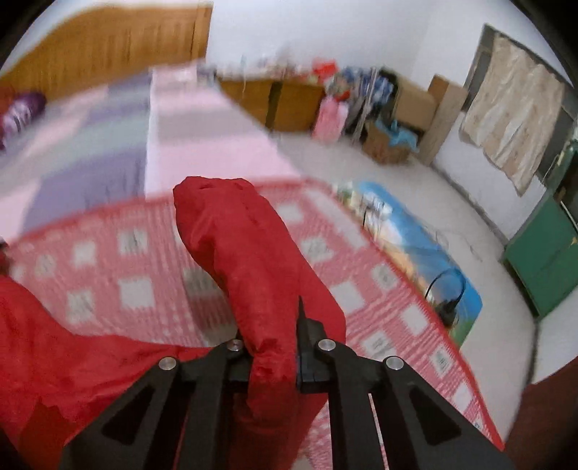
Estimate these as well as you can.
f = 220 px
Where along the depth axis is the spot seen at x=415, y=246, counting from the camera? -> approx. 554 millimeters
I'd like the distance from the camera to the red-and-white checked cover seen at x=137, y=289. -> approx. 204 millimeters
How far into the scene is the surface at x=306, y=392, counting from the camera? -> approx. 66 millimeters
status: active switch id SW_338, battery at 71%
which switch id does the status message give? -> SW_338
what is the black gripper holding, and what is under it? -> the gripper is holding a piece of red fabric above a patterned cover on the bed.
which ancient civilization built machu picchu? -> the inca
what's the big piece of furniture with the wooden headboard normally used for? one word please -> sleeping
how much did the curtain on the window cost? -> can't tell from the photo
